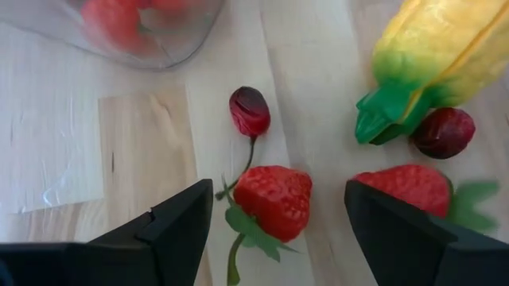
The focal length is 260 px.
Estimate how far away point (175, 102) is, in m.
0.127
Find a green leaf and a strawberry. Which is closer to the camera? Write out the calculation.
Green leaf: at (474, 191), depth: about 12.1 cm
Strawberry: at (273, 187), depth: about 9.7 cm
Compare the depths: 9.7 < 12.1
Closer to the camera: strawberry
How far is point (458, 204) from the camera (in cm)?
11.9
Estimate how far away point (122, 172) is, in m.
0.120
